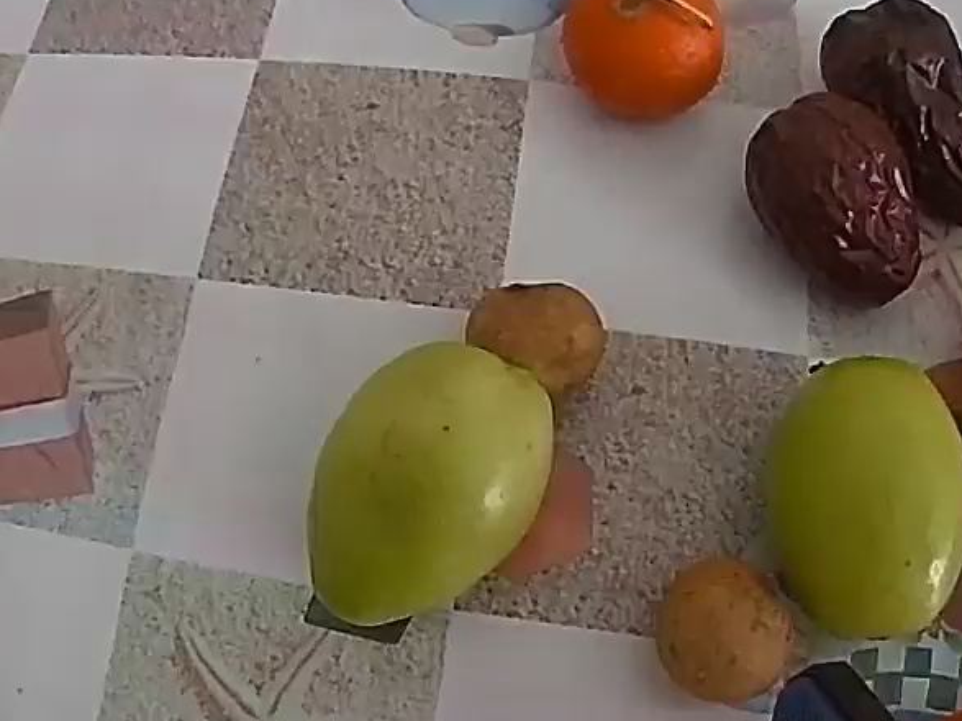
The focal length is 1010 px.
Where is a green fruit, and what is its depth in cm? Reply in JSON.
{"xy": [431, 467], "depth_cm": 16.3}
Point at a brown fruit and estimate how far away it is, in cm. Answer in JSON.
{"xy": [823, 164], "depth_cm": 18.1}
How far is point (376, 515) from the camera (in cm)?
16.6
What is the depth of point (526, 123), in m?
0.226
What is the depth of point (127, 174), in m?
0.236
